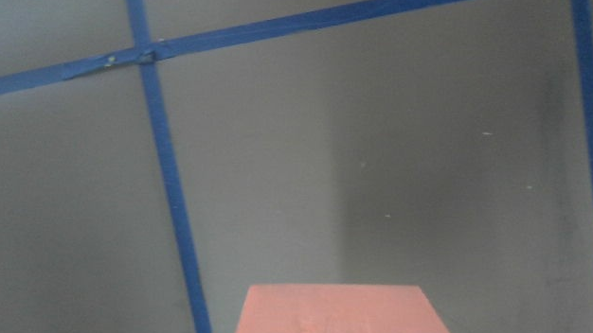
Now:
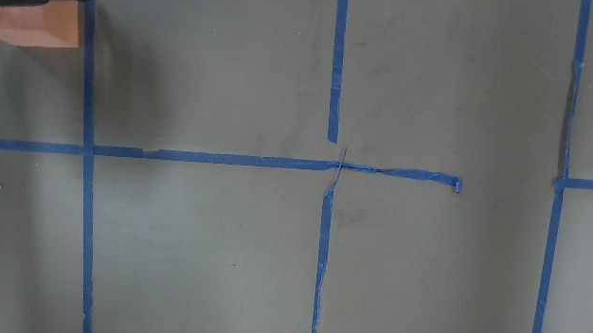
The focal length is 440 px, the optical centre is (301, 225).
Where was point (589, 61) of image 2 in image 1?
out of view
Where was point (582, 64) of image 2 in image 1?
out of view
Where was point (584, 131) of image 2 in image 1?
out of view
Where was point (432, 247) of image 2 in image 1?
out of view
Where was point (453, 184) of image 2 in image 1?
out of view
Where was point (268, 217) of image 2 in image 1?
out of view
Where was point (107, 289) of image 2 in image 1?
out of view
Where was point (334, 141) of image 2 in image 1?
out of view
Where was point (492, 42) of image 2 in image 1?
out of view
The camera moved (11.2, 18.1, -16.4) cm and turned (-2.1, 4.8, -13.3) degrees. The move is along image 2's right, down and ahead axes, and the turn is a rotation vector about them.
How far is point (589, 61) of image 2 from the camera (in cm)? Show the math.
Same point in image 1: out of view, so can't triangulate
Estimated depth ≈ 42.9 cm
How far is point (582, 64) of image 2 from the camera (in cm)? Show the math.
Same point in image 1: out of view, so can't triangulate
Estimated depth ≈ 43.0 cm
